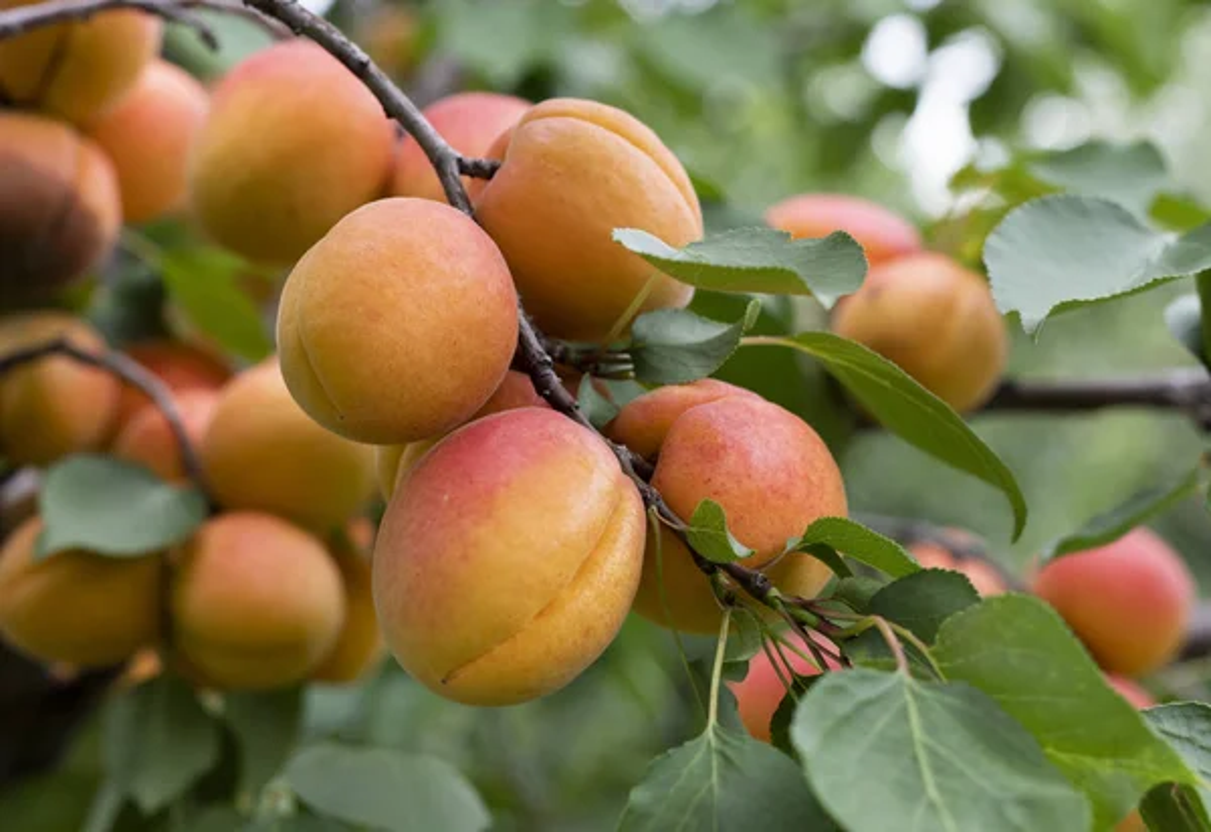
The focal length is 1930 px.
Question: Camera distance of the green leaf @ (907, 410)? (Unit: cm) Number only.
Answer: 36.7

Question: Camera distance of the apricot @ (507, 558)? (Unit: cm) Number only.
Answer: 31.4

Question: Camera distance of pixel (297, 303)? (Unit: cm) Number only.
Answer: 32.9

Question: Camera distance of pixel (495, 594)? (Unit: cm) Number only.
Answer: 31.3

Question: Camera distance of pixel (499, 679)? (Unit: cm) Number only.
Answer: 31.6

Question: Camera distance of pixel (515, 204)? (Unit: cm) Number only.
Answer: 35.1

